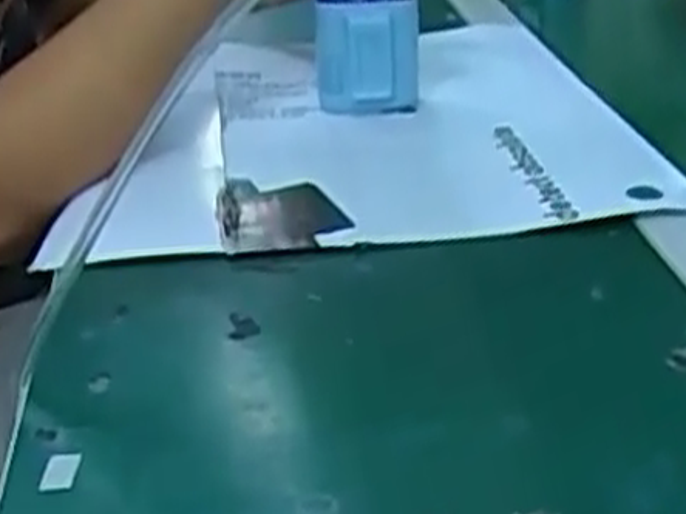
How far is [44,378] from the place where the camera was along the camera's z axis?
0.504m

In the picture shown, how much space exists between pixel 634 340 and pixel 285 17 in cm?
40.3

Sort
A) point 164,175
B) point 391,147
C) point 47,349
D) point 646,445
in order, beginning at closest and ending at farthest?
point 646,445 < point 47,349 < point 164,175 < point 391,147

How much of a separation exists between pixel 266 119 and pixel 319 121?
3.8cm

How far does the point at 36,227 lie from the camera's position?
2.135 ft

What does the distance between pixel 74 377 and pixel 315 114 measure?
33.9 centimetres

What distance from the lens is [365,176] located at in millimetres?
846

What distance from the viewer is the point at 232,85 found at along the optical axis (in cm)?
82.7

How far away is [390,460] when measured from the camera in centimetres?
44.6

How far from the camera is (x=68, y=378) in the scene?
0.498m

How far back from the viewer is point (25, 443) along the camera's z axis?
464 millimetres

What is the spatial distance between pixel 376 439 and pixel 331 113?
1.176 ft

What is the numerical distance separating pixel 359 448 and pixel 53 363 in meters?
0.133

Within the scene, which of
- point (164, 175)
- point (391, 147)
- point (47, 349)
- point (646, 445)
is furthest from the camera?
point (391, 147)

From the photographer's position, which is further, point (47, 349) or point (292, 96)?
point (292, 96)

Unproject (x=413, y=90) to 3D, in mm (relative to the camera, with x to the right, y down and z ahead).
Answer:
(45, -106, 758)

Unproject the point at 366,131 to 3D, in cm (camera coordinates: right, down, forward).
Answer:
(1.6, -8.3, 78.9)

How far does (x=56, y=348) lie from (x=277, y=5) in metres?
0.378

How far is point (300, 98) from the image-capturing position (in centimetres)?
80.4

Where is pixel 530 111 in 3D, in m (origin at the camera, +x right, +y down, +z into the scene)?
(0.129, -0.100, 0.816)

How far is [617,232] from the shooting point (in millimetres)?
598

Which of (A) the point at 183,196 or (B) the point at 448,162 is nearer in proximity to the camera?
(A) the point at 183,196

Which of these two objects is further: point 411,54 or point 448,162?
point 448,162
